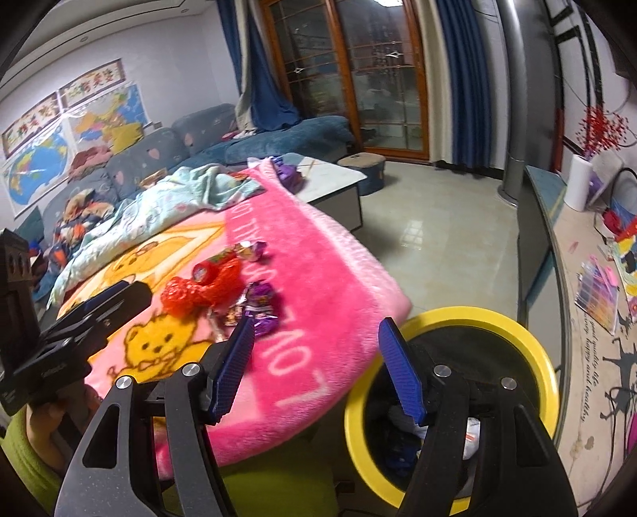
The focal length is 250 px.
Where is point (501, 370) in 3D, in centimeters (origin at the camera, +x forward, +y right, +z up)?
(25.2, 26.9, -15.9)

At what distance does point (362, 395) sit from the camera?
9.53 inches

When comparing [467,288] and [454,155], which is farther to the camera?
[454,155]

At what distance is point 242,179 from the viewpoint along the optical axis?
2.032 ft

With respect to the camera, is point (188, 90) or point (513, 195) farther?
point (188, 90)

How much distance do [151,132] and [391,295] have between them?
3248mm

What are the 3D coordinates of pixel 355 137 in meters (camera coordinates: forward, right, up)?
(2.323, 0.409, 1.307)

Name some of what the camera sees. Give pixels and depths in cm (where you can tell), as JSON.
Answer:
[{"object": "low white table", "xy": [339, 179], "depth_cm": 93.6}, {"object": "dark glass-topped cabinet", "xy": [546, 247]}, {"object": "sofa", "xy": [159, 159], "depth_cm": 209.5}, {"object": "yellow-rimmed bin", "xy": [538, 358]}]

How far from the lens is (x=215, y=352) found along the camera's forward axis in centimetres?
9.0

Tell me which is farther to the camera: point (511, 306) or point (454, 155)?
point (454, 155)

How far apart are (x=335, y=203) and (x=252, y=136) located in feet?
5.807

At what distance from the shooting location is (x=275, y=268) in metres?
0.363

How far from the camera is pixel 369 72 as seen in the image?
1.840 meters

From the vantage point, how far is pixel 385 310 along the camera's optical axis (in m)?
0.266

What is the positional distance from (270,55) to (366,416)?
3.129m

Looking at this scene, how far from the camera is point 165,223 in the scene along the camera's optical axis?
0.576 metres

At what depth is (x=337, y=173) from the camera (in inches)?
38.90

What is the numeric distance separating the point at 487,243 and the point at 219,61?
3644 mm
